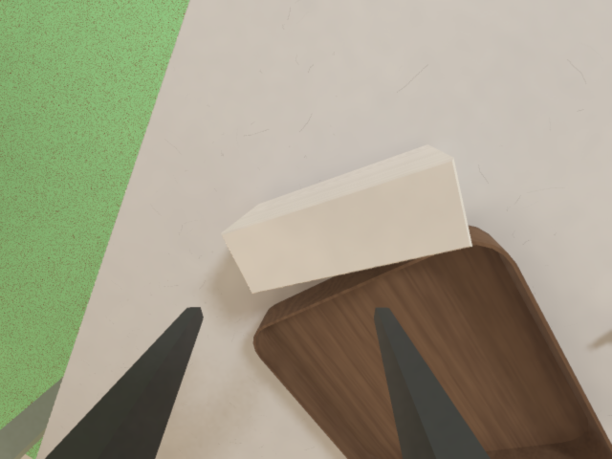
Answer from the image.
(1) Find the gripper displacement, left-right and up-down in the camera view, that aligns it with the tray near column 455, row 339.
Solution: 13.2 cm right / 10.0 cm down
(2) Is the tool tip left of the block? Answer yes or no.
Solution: yes
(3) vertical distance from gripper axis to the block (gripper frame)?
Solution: 2.3 cm up
